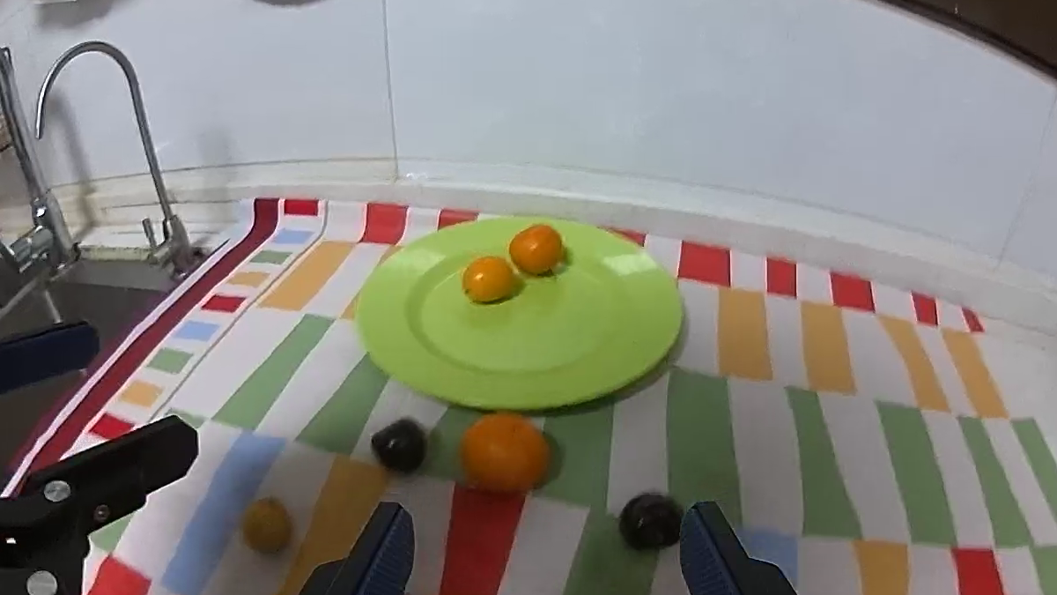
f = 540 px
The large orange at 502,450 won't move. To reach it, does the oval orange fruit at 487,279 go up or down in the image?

down

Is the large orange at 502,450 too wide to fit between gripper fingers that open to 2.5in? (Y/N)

N

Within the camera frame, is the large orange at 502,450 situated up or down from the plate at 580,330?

down

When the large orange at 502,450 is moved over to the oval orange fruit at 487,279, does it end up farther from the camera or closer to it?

farther

